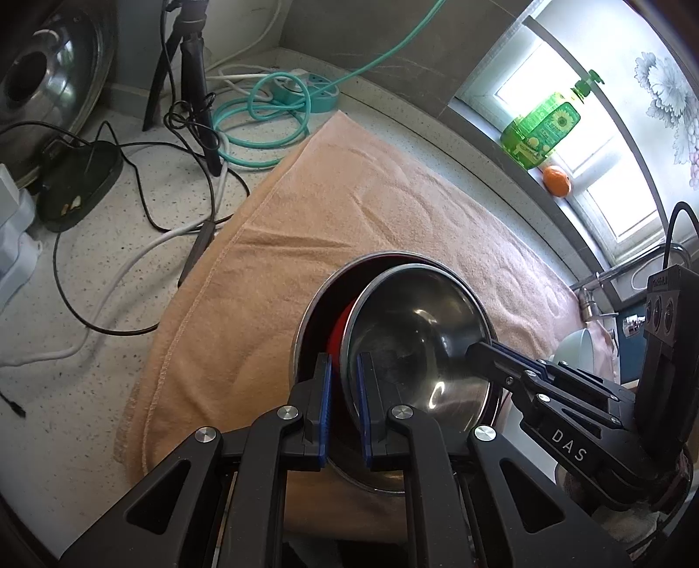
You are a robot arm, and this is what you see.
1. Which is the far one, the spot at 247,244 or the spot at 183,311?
spot at 247,244
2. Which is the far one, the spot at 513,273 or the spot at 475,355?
spot at 513,273
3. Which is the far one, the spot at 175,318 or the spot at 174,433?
spot at 175,318
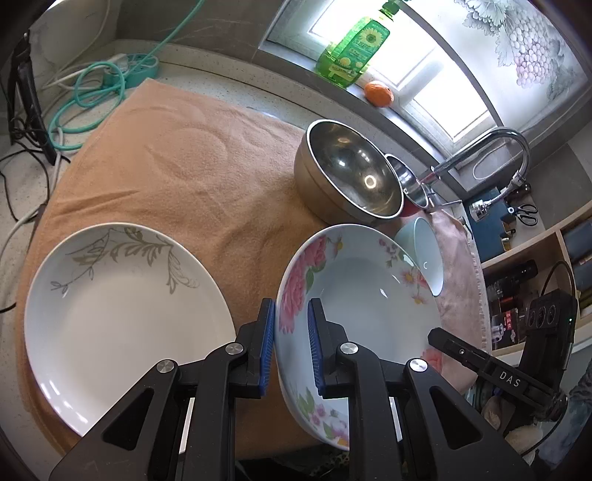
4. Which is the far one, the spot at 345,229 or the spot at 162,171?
spot at 162,171
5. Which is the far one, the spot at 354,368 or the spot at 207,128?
spot at 207,128
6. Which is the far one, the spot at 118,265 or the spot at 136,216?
spot at 136,216
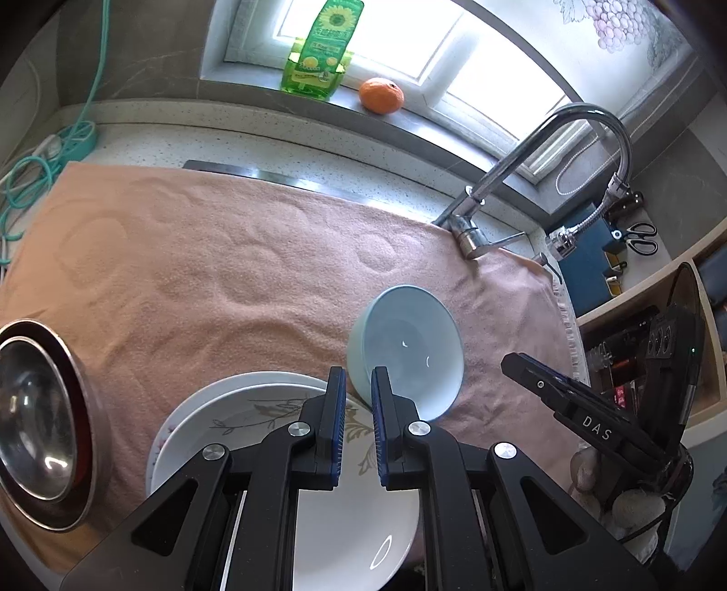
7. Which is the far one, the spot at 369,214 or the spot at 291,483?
spot at 369,214
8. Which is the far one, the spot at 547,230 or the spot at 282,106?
spot at 547,230
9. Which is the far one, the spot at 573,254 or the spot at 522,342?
spot at 573,254
